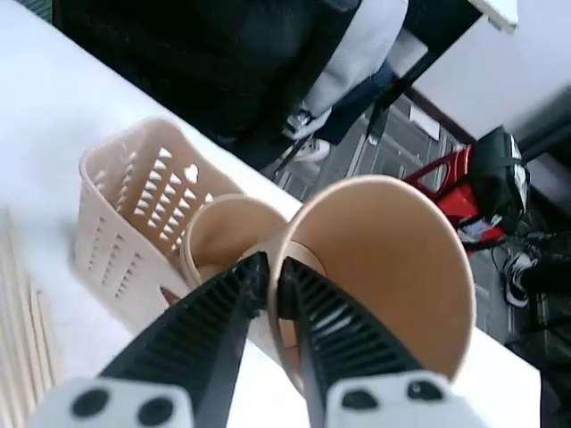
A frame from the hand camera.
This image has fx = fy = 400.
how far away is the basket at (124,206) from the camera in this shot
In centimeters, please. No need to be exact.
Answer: ~34 cm
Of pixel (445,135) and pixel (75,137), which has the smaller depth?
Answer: pixel (75,137)
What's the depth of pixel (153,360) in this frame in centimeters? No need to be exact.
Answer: ~9 cm
